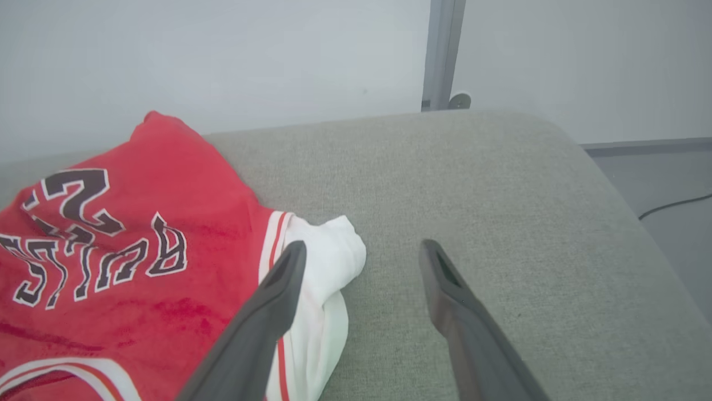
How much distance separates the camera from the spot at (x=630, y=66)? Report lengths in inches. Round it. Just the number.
21
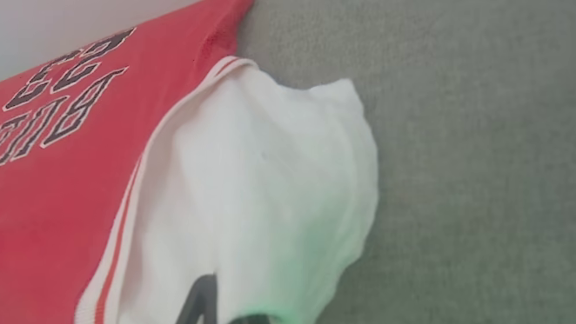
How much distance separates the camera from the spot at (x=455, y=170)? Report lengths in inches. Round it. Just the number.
7
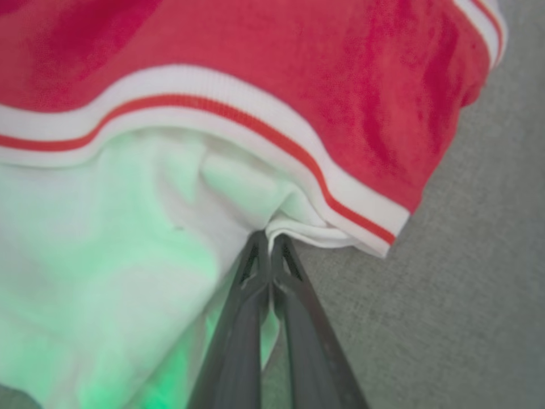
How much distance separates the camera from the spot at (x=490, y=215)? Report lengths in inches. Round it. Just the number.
5
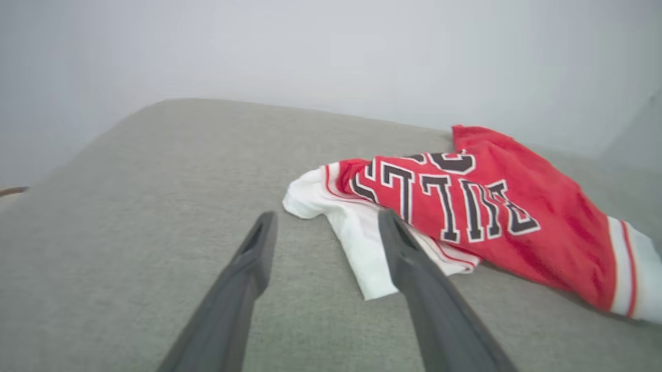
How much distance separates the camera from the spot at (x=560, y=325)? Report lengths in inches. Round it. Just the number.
8
